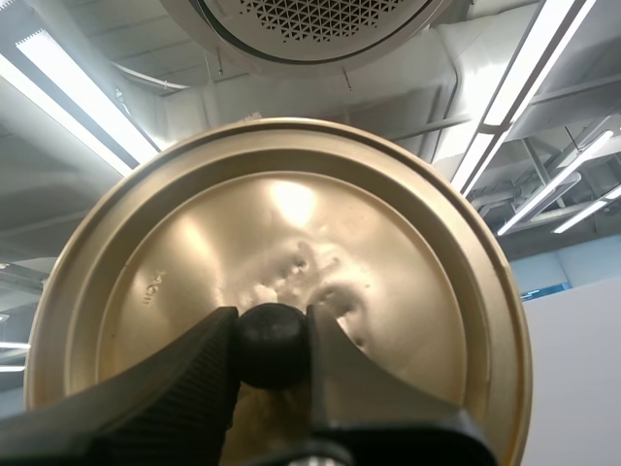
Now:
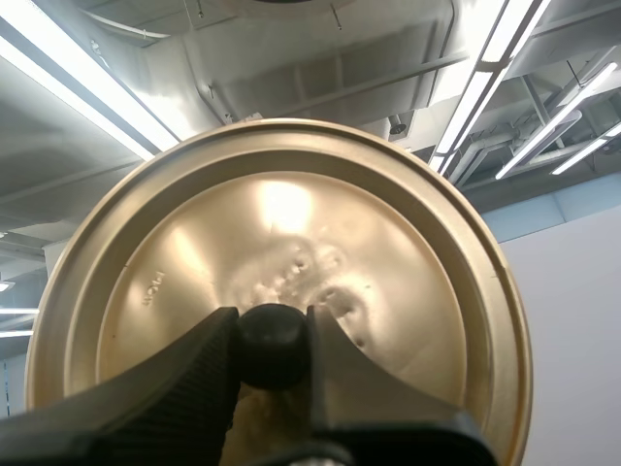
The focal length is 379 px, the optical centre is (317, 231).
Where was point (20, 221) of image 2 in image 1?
[24, 254]
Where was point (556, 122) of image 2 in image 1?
[556, 183]
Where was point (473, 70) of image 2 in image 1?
[476, 131]
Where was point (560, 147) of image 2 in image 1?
[561, 206]
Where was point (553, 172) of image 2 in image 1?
[555, 230]
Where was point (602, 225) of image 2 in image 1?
[603, 293]
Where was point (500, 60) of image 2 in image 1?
[501, 124]
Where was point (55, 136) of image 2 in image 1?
[70, 174]
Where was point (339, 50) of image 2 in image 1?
[348, 108]
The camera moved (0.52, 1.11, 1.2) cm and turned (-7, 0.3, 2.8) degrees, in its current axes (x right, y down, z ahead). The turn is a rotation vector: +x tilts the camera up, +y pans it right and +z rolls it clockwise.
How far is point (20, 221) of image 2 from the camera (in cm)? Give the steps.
Match in image 1: (24, 254)
Lens distortion: small
Without the rotation = (24, 254) rotated by (7, -0.3, -2.8) degrees = (22, 222)
Parallax in x = 22 - 20 = 2 px, too small to triangulate
Estimated depth ≈ 290.0 cm
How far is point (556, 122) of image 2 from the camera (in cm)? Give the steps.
Match in image 1: (556, 183)
Lens distortion: small
Without the rotation = (556, 183) rotated by (7, -0.3, -2.8) degrees = (555, 123)
Parallax in x = 555 - 556 = -1 px, too small to triangulate
Estimated depth ≈ 399.6 cm
